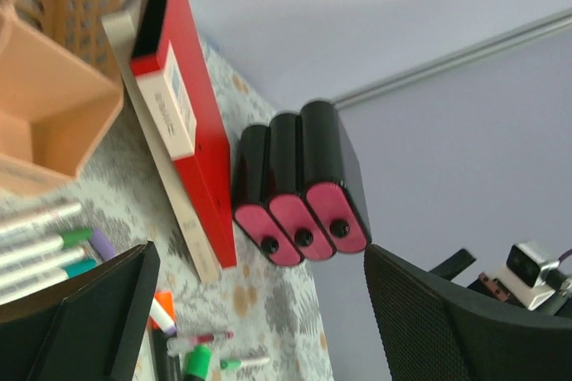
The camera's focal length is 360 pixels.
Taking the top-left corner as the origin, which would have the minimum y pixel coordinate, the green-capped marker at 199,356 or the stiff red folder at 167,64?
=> The stiff red folder
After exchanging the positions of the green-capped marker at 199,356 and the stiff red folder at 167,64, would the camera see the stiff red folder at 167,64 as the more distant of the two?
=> Yes
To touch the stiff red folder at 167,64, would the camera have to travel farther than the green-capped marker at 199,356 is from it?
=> No
